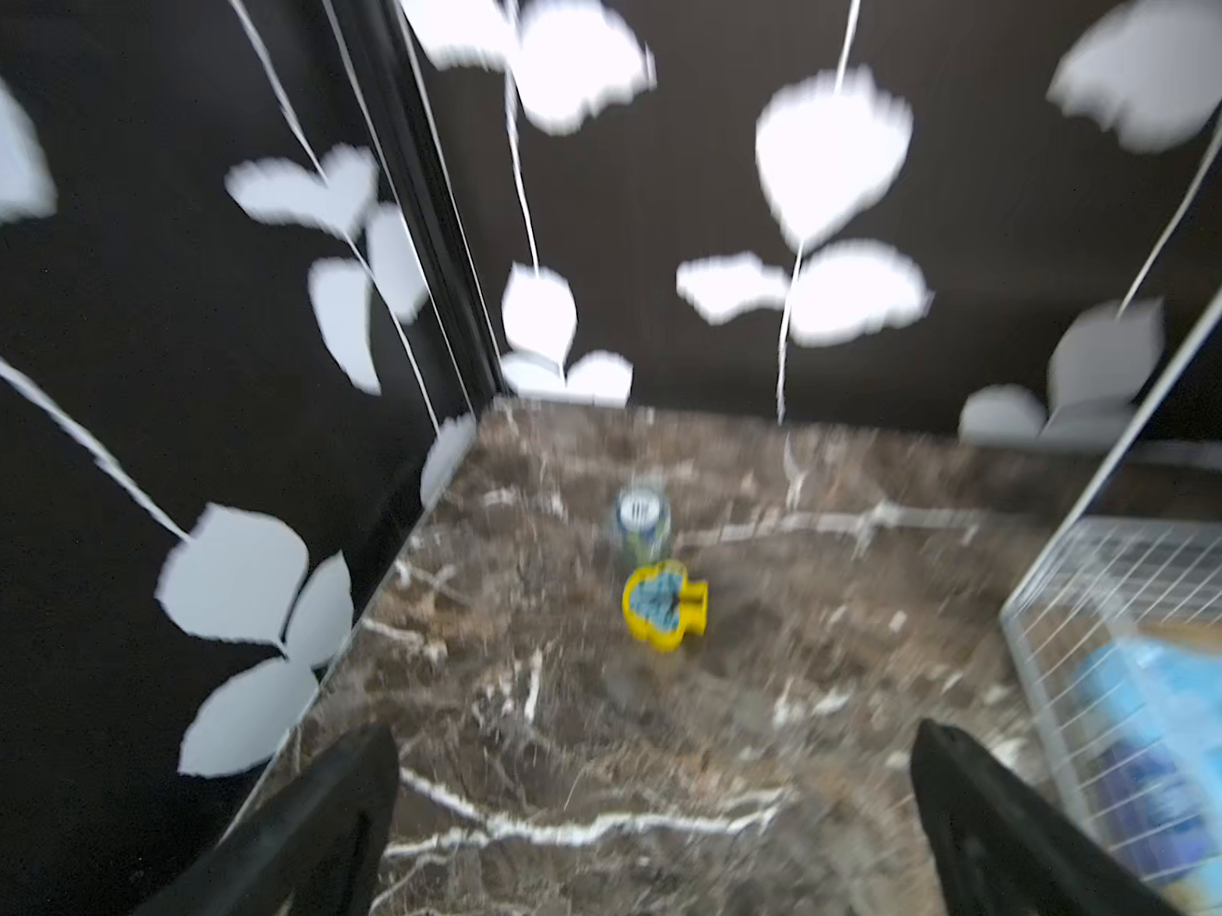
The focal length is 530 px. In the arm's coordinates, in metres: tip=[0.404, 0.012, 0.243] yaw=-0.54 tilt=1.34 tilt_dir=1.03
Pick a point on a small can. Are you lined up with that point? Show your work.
Small can: at (646, 519)
Spot straight below the gripper: below the image
Gap right in the image ≈ -0.009 m
Gap up in the image ≈ 0.196 m
Image right, in the arm's axes = (cos(yaw), sin(yaw)) = (cos(-0.54), sin(-0.54)) = (0.858, -0.514)
Image up, in the arm's axes = (-sin(yaw), cos(yaw)) = (0.514, 0.858)
Move = gap right * image right + gap up * image up = -0.009 * (0.858, -0.514) + 0.196 * (0.514, 0.858) = (0.093, 0.173) m
Target = tip + move = (0.404, 0.012) + (0.093, 0.173) = (0.497, 0.185) m
Length of the move = sqrt(0.093^2 + 0.173^2) = 0.196 m
Lined up (within 0.02 m)? 0.196 >= 0.02, so no
